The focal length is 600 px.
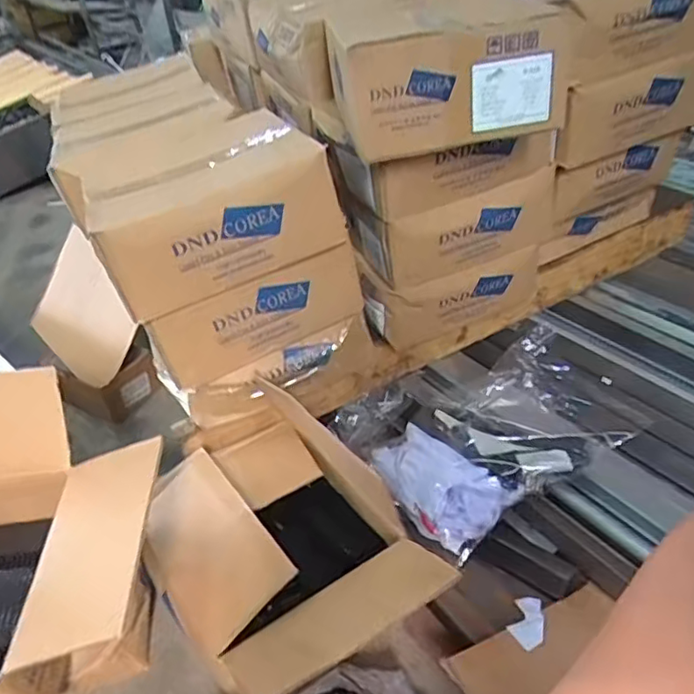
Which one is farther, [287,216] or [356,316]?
[356,316]

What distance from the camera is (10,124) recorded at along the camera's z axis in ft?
7.344

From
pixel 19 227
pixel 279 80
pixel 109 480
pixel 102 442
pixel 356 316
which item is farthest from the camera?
pixel 19 227

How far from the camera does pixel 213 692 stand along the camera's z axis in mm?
789

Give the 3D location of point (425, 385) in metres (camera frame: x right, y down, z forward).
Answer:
(0.141, 0.070, 1.083)

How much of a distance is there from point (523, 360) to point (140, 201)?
61.3 cm

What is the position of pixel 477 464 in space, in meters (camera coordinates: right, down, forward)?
(0.190, 0.172, 0.881)

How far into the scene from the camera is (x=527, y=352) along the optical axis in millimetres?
957

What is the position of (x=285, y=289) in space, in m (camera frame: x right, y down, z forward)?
(-0.087, -0.081, 0.847)

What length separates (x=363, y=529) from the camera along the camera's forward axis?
2.897 feet

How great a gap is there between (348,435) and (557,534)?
0.354 m

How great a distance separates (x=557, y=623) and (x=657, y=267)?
3.027ft

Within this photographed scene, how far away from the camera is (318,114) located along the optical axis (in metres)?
0.954

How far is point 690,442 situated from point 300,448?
63.1 centimetres

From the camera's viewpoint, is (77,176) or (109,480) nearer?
(109,480)

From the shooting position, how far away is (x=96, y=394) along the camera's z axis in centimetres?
117.7

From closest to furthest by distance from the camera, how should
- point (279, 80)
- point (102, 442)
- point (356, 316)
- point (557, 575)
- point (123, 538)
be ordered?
1. point (123, 538)
2. point (557, 575)
3. point (356, 316)
4. point (279, 80)
5. point (102, 442)

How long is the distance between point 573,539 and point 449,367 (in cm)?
38.3

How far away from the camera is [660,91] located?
1.027 meters

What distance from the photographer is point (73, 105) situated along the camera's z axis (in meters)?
1.206

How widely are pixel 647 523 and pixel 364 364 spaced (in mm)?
499

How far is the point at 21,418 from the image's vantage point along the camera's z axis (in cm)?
77.1

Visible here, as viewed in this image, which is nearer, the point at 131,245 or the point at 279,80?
the point at 131,245
